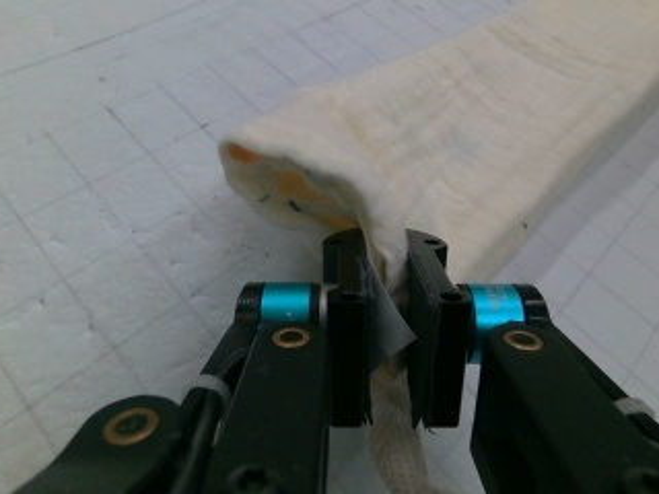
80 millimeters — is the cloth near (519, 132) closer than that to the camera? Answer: no
